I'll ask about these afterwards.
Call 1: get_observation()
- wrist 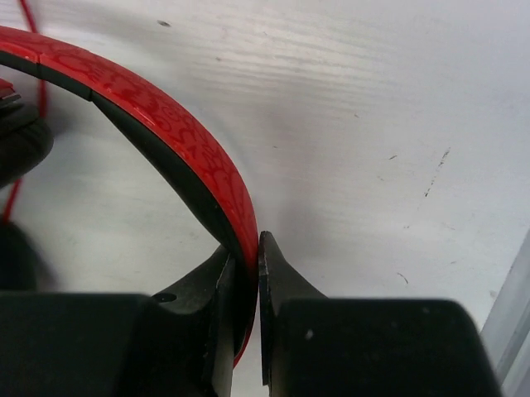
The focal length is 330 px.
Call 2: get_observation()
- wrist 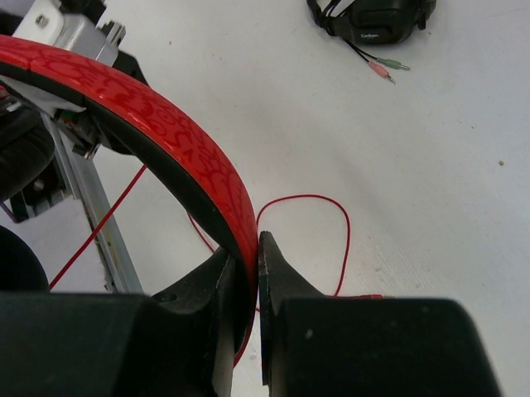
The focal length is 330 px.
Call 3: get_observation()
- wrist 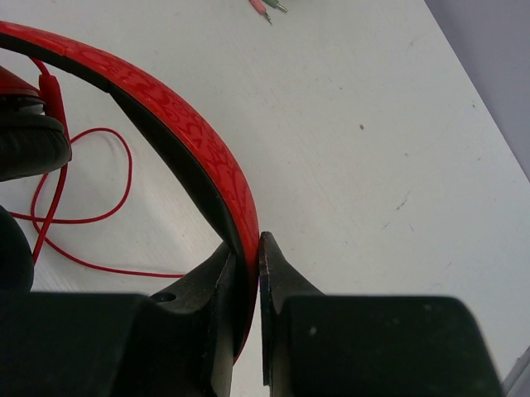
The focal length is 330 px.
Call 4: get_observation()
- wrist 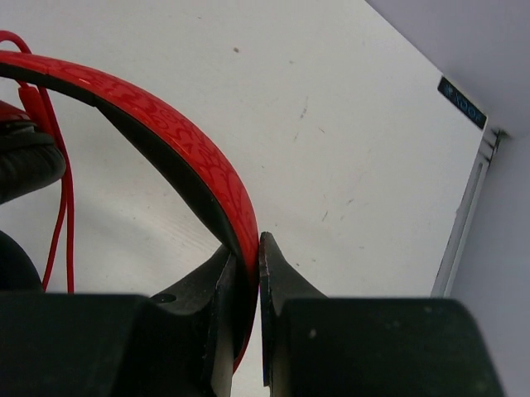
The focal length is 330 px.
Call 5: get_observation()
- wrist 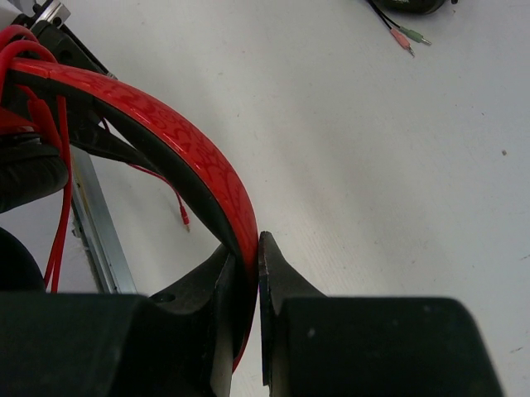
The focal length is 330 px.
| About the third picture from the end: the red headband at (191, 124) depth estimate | 11 cm |
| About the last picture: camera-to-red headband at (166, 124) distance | 10 cm |
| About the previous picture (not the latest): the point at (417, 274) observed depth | 43 cm |
